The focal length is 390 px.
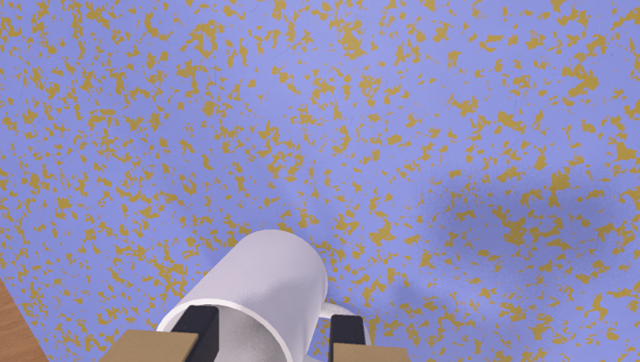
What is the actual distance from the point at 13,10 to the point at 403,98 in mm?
289

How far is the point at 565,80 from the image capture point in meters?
0.232

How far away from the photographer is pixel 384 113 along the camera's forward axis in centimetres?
25.6

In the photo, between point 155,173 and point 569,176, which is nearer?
point 569,176

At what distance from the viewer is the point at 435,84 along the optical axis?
0.807 ft

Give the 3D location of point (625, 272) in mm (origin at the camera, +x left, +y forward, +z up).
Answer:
(-195, 252, -58)

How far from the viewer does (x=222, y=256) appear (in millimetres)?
305

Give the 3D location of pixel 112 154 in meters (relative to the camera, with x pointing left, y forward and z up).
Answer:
(0.158, 0.302, 0.020)

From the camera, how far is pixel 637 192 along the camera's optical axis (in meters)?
0.239

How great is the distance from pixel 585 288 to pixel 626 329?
39 mm

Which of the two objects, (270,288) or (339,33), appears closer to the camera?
(270,288)

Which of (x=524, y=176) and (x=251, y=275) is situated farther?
(x=524, y=176)

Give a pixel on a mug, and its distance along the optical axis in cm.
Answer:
(267, 292), 21.4 cm

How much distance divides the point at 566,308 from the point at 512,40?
0.179 meters

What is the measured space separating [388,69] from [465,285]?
0.156 metres

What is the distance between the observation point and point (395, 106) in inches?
9.99

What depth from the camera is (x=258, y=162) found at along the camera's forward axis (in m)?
0.281

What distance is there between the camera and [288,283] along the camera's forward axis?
0.766 ft
